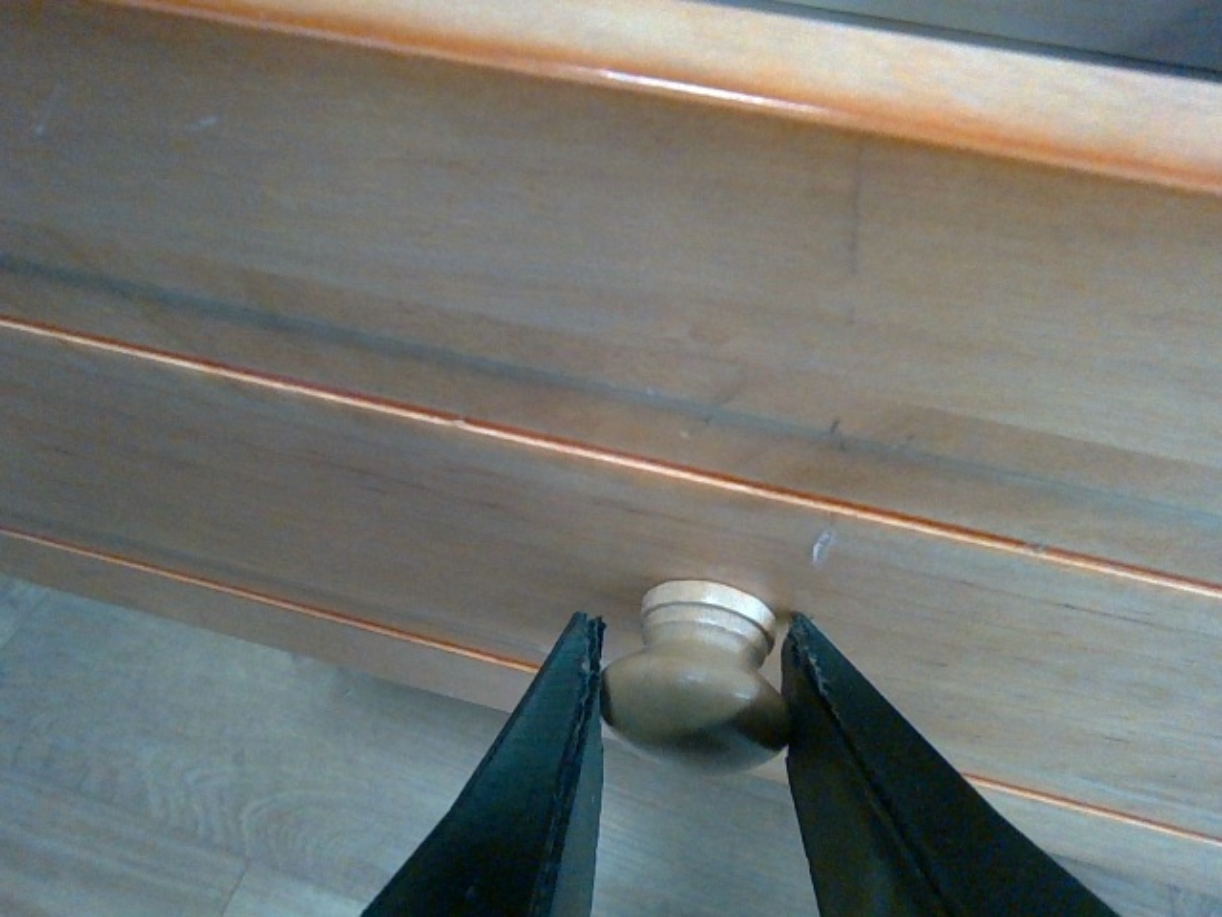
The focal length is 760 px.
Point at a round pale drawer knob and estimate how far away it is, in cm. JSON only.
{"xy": [705, 690], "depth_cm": 8.5}
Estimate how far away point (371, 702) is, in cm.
42.8
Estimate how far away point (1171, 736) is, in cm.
10.0
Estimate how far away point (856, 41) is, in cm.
5.4
